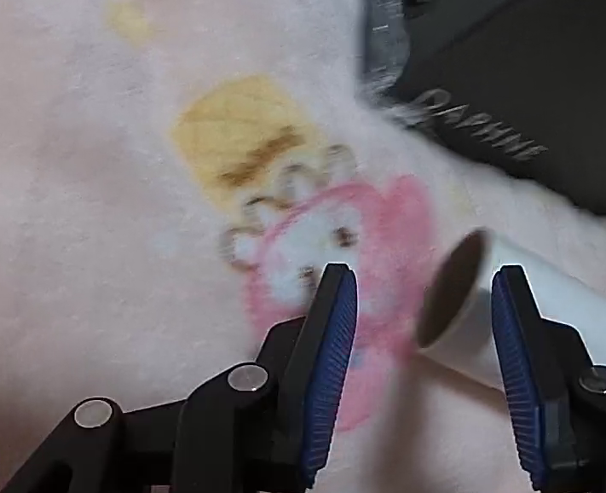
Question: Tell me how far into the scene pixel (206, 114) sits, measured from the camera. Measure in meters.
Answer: The depth is 0.132 metres.

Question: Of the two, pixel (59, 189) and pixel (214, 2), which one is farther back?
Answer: Probably pixel (214, 2).

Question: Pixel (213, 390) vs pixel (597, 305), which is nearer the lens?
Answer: Pixel (213, 390) is the nearer one.

